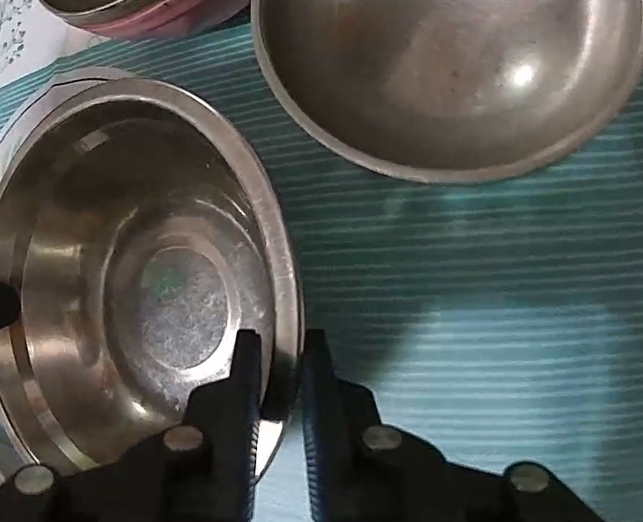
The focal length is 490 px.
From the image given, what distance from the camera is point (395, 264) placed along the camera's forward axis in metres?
0.162

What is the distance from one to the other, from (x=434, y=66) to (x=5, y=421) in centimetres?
20.3

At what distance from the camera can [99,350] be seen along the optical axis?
0.184m

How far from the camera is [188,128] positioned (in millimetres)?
136

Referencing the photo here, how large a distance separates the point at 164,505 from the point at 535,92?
0.406 feet

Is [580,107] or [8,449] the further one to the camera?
[8,449]

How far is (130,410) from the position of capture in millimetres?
178

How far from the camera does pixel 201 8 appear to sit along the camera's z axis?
14.7cm

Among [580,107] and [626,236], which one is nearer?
[580,107]

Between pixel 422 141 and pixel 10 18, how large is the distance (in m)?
0.313

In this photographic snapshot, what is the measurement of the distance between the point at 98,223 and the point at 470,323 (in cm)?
14.6

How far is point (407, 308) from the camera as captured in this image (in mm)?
159

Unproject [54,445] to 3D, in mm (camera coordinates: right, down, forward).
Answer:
(-104, 77, 163)

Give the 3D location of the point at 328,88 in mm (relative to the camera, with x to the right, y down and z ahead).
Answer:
(2, -46, 124)

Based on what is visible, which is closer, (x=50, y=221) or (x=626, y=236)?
(x=626, y=236)

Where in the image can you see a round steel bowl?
(449, 12)

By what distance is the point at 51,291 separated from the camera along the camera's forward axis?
0.180 metres

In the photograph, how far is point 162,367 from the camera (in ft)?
0.588
